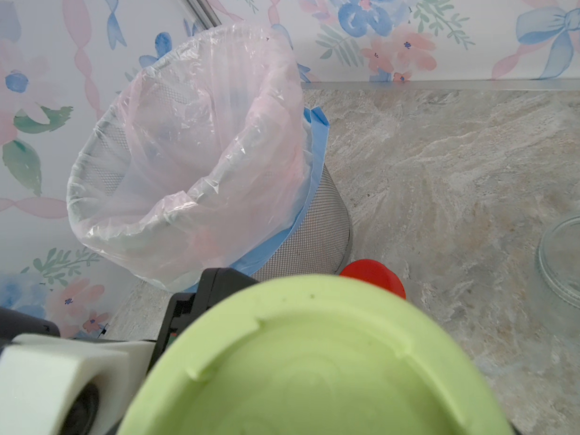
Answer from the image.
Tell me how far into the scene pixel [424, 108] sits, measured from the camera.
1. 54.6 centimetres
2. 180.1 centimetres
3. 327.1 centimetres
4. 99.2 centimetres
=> 1
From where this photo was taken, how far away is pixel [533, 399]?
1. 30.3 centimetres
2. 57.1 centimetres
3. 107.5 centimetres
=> 1
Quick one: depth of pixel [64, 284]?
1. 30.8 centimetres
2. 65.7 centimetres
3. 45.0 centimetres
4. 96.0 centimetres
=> 2
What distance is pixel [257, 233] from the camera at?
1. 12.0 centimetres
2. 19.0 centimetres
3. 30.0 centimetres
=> 3
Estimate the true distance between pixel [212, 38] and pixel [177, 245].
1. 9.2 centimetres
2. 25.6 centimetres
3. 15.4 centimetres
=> 2
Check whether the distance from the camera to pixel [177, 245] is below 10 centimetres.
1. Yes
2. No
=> 2
